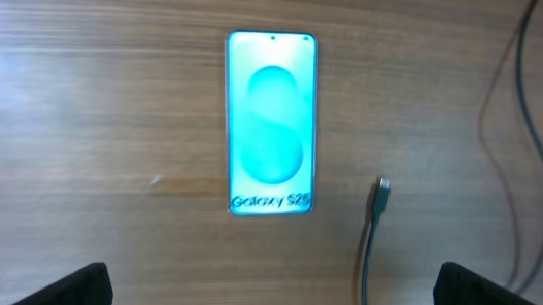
depth reading for pixel [189, 298] (cm) ... 28.1
pixel [368, 145] z distance from camera (cm) ... 29.1
pixel [40, 228] distance to camera (cm) ... 25.7
pixel [270, 90] camera range (cm) ... 26.4
camera-to-pixel [126, 290] distance (cm) ... 27.2
